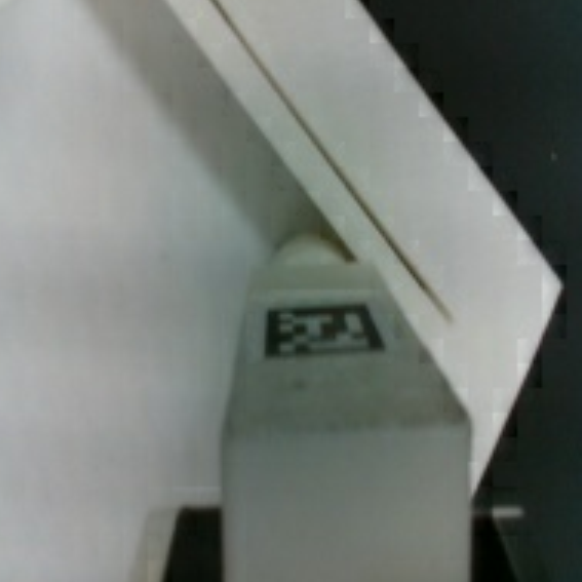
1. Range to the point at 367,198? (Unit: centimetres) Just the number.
12.0
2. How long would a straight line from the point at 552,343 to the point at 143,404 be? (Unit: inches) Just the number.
5.1
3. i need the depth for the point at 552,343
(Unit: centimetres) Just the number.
15.2
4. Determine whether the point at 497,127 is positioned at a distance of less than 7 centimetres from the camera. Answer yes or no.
no
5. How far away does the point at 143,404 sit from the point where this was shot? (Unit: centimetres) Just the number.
15.2
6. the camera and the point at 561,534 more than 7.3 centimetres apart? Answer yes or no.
yes
